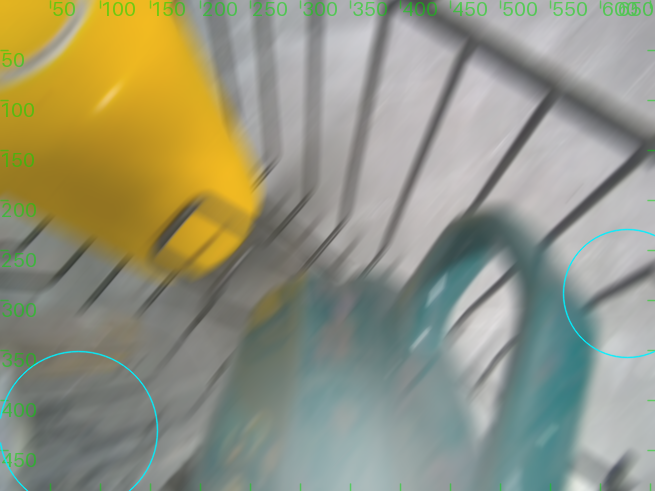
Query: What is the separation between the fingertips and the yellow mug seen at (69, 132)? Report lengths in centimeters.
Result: Approx. 11.3 cm
